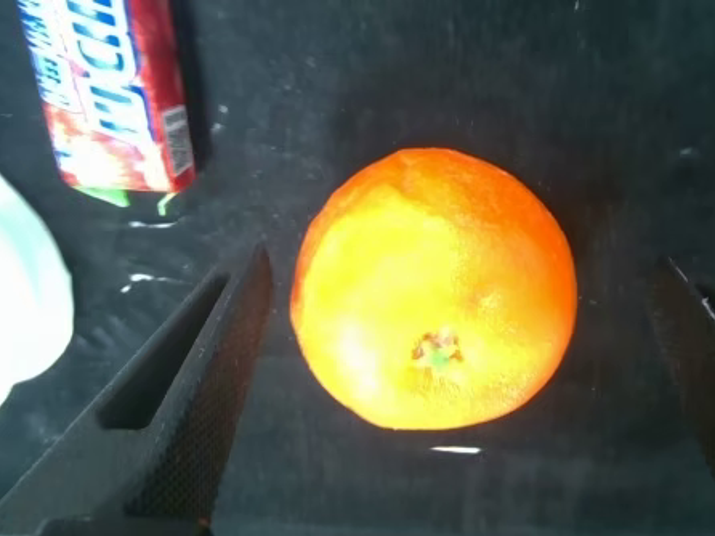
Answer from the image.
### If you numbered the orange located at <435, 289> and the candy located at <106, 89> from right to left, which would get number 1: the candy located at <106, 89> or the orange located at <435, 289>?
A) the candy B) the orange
B

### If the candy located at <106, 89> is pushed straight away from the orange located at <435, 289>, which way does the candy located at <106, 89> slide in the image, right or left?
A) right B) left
B

